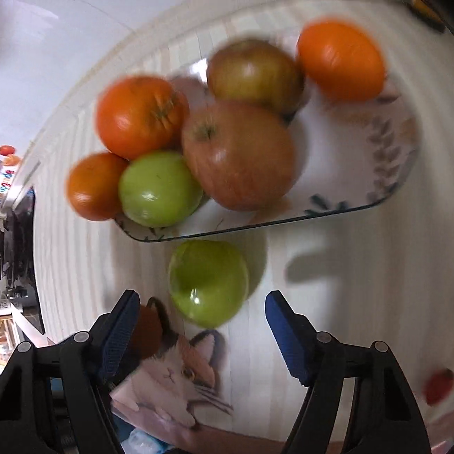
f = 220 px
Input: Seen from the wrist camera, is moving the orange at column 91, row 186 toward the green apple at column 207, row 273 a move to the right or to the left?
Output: right
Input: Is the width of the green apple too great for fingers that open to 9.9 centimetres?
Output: Nope.
